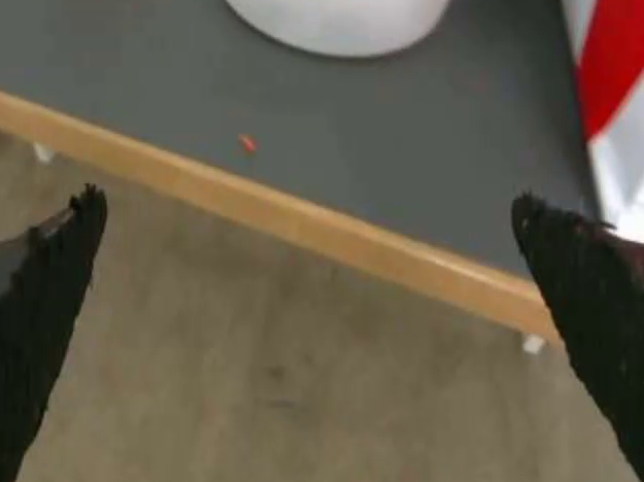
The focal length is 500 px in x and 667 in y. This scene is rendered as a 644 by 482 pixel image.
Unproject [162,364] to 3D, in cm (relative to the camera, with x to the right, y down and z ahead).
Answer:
(-33.8, 19.4, 103.2)

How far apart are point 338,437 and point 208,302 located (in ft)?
1.20

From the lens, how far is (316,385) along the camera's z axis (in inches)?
42.52

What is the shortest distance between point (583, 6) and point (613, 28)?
0.119 feet

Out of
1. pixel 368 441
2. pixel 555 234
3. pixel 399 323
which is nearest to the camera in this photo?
pixel 555 234

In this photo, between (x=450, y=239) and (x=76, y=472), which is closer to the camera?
(x=450, y=239)

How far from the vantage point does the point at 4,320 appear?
0.08 m

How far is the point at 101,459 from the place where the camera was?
907 mm

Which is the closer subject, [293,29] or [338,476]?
[293,29]

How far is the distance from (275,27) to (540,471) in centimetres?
97.4

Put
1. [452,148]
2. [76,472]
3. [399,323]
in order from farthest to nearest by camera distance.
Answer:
[399,323]
[76,472]
[452,148]

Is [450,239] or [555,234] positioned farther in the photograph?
[450,239]

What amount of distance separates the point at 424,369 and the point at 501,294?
89.9 cm

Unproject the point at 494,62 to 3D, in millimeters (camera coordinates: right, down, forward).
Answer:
(127, -101, 382)

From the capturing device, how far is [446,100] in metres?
0.35

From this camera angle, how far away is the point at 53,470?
2.887 feet

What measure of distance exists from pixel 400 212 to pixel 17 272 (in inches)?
9.09

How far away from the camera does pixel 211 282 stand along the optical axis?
1165 mm

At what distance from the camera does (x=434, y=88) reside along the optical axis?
1.167ft

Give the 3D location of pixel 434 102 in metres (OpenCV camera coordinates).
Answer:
(0.076, -0.071, 0.348)

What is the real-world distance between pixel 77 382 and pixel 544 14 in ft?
3.08

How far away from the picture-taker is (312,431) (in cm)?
102.6

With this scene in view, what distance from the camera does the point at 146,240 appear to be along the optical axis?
1192mm
